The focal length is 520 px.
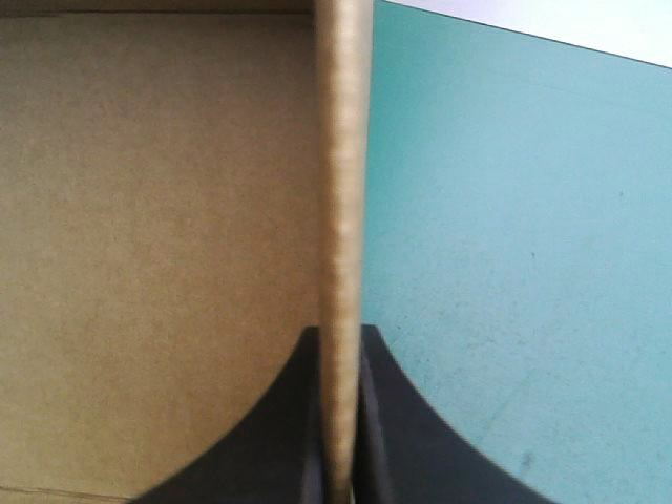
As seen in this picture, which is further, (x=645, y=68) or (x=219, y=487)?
(x=645, y=68)

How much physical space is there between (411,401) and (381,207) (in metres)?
0.353

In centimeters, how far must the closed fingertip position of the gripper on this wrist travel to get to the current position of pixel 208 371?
7.4

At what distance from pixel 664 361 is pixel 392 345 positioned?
0.185 m

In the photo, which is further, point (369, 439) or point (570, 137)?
point (570, 137)

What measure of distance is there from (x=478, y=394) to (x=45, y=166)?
305mm

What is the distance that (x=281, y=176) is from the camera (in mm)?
166

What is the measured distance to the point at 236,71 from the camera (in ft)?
0.532

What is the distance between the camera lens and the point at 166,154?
0.168m

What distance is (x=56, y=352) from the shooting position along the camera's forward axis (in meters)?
0.185

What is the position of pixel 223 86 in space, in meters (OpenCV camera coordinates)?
(-0.035, -0.044, 0.163)

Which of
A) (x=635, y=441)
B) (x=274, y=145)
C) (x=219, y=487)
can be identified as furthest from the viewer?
(x=635, y=441)

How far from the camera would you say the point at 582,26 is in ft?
1.558

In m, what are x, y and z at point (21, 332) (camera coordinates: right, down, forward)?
(-0.111, 0.037, 0.185)

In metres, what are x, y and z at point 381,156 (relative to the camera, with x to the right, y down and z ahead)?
(0.041, -0.063, 0.458)

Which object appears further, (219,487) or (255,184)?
(255,184)

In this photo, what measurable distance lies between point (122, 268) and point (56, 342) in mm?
38

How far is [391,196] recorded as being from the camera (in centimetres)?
44.0

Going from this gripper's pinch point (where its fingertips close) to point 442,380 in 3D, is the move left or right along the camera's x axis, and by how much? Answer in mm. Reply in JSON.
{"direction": "right", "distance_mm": 75}

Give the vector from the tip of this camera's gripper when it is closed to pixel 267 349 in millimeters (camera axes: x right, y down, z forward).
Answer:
(-24, 9, 53)

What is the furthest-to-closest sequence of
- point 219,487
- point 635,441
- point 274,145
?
point 635,441
point 274,145
point 219,487

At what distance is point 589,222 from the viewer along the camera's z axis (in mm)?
408

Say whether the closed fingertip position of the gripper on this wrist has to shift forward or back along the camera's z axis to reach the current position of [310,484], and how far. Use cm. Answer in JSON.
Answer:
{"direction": "back", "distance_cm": 5.9}

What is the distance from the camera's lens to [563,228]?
409mm

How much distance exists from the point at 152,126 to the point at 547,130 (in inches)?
14.74

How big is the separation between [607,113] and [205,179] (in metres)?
0.401

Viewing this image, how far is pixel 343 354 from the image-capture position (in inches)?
3.20
